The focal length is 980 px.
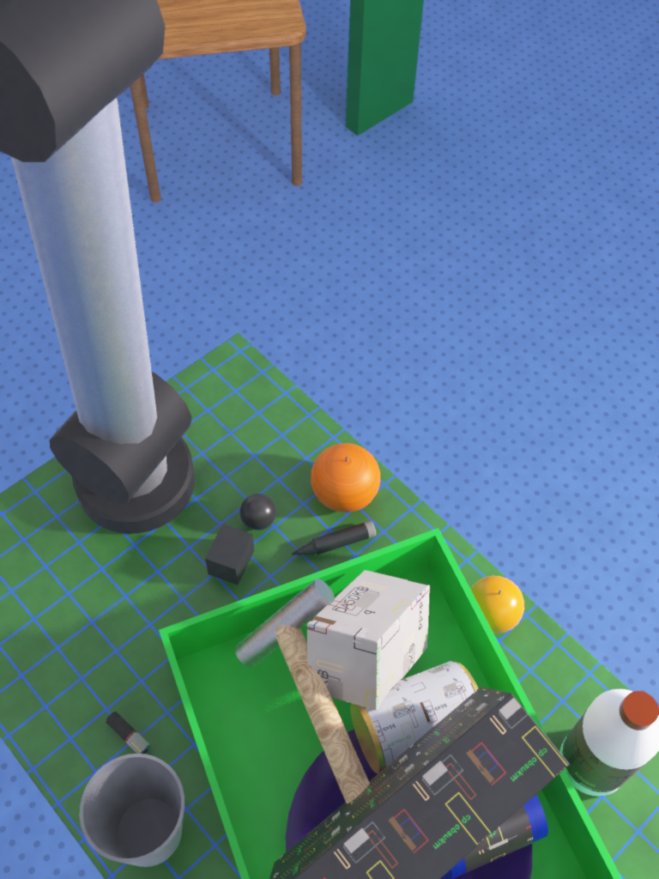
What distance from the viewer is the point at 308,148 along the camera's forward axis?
2.725 meters

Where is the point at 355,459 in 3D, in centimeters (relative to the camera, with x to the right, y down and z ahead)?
(2.8, 2.2, 106.5)

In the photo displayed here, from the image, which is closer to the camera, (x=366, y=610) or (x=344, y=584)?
(x=366, y=610)

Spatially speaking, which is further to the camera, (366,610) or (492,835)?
(366,610)

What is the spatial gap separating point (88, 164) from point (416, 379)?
1.673 meters

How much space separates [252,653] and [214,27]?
1763 mm

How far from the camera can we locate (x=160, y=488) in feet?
3.547

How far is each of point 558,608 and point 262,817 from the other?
118.9 centimetres

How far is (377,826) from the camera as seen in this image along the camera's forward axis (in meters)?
0.701

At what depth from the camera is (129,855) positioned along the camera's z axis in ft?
2.971

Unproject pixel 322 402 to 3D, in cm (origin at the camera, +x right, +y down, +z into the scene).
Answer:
(-1.7, -8.6, 225.9)

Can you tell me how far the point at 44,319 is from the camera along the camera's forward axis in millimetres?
2378

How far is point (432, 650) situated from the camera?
1019mm

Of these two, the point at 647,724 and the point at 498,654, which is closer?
the point at 647,724

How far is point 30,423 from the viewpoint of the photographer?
2.214 meters

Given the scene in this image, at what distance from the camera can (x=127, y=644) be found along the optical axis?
1020 millimetres

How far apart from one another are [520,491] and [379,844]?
1500 mm
